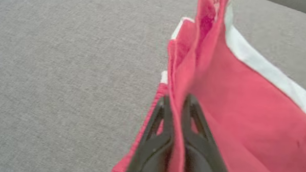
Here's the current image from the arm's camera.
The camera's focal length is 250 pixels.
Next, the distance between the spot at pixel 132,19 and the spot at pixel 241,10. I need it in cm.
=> About 11.1 cm
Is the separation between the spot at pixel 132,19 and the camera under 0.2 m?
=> No
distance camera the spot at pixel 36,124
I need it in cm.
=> About 21.5 cm
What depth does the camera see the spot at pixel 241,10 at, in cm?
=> About 24.8 cm
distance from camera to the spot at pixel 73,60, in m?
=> About 0.241 m
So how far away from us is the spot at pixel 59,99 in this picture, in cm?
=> About 22.2 cm
